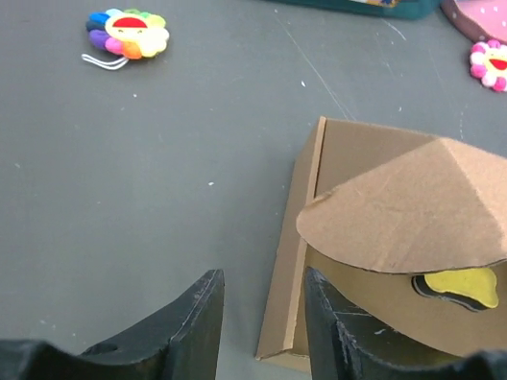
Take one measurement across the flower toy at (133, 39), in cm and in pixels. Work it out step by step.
Real size ≈ 6.6 cm
Edge pixels: (89, 39), (167, 39)
Apparent size = 167 - 89 = 78 px
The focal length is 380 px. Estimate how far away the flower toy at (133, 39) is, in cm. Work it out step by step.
Depth = focal length · real size / apparent size = 380 · 6.6 / 78 = 32.2 cm
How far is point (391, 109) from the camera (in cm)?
40.6
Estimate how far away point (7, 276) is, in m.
0.244
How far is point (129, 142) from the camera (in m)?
0.307
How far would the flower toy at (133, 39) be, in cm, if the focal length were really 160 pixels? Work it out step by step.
Depth = focal length · real size / apparent size = 160 · 6.6 / 78 = 13.5 cm
